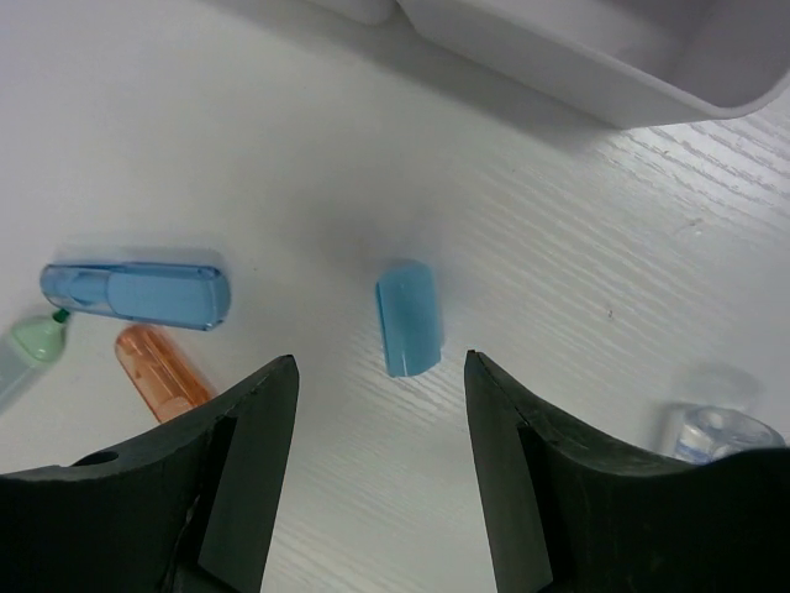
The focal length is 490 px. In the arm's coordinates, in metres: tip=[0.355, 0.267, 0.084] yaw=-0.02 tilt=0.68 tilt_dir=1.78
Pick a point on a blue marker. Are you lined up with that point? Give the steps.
Blue marker: at (177, 295)
Going straight down, the gripper lands at: (400, 331)
Gap right in the image ≈ -0.093 m
Gap up in the image ≈ 0.011 m
Image right, in the arm's axes = (cos(yaw), sin(yaw)) = (cos(-0.02), sin(-0.02)) = (1.000, -0.020)
Image up, in the arm's axes = (-sin(yaw), cos(yaw)) = (0.020, 1.000)
Move = gap right × image right + gap up × image up = -0.093 × (1.000, -0.020) + 0.011 × (0.020, 1.000) = (-0.093, 0.013) m
Target = tip + move = (0.355, 0.267) + (-0.093, 0.013) = (0.262, 0.280) m
Distance to move = √((-0.093)² + 0.013²) = 0.094 m
Lined up (within 0.02 m)? 0.094 ≥ 0.02, so no
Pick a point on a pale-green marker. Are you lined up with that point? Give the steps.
Pale-green marker: at (33, 345)
Going straight down, the gripper lands at: (400, 331)
Gap right in the image ≈ -0.172 m
Gap up in the image ≈ -0.014 m
Image right, in the arm's axes = (cos(yaw), sin(yaw)) = (cos(-0.02), sin(-0.02)) = (1.000, -0.020)
Image up, in the arm's axes = (-sin(yaw), cos(yaw)) = (0.020, 1.000)
Move = gap right × image right + gap up × image up = -0.172 × (1.000, -0.020) + (-0.014) × (0.020, 1.000) = (-0.172, -0.011) m
Target = tip + move = (0.355, 0.267) + (-0.172, -0.011) = (0.183, 0.256) m
Distance to move = √((-0.172)² + (-0.011)²) = 0.172 m
Lined up (within 0.02 m)? 0.172 ≥ 0.02, so no
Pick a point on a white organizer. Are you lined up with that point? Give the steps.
White organizer: at (717, 74)
Going straight down, the gripper lands at: (400, 331)
Gap right in the image ≈ 0.089 m
Gap up in the image ≈ 0.081 m
Image right, in the arm's axes = (cos(yaw), sin(yaw)) = (cos(-0.02), sin(-0.02)) = (1.000, -0.020)
Image up, in the arm's axes = (-sin(yaw), cos(yaw)) = (0.020, 1.000)
Move = gap right × image right + gap up × image up = 0.089 × (1.000, -0.020) + 0.081 × (0.020, 1.000) = (0.091, 0.079) m
Target = tip + move = (0.355, 0.267) + (0.091, 0.079) = (0.446, 0.346) m
Distance to move = √(0.091² + 0.079²) = 0.121 m
Lined up (within 0.02 m)? 0.121 ≥ 0.02, so no
